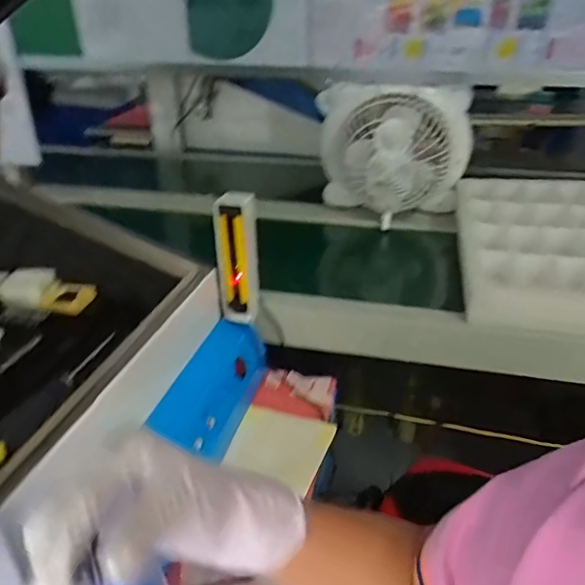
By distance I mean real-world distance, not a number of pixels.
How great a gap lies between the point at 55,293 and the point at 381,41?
0.615 m

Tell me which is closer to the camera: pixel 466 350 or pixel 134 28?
pixel 466 350

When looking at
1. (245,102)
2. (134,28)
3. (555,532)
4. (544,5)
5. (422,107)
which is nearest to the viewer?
(555,532)

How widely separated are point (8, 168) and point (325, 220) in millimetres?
667

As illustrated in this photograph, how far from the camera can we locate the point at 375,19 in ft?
2.720

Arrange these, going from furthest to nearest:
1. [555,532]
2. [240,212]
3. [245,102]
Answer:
[245,102] > [240,212] > [555,532]

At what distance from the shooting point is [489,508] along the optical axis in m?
0.316

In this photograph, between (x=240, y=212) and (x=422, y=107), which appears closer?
(x=240, y=212)

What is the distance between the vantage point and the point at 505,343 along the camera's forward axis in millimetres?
652

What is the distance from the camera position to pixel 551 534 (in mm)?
231

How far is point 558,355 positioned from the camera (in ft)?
2.110

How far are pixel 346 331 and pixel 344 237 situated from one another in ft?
1.114

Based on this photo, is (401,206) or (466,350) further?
(401,206)

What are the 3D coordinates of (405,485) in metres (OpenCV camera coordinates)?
(0.164, 0.279, 0.770)

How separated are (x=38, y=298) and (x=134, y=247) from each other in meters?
0.130

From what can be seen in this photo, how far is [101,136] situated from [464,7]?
1151mm

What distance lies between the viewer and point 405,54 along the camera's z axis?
79.3 cm

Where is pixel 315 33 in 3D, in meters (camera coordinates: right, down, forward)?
(0.040, -0.452, 0.927)

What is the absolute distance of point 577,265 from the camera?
694 mm

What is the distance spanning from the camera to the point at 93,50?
1164mm

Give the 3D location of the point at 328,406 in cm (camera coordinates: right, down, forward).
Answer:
(4.4, 14.0, 65.2)

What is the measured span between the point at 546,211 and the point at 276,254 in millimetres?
495

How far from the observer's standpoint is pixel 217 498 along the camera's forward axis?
0.922 ft
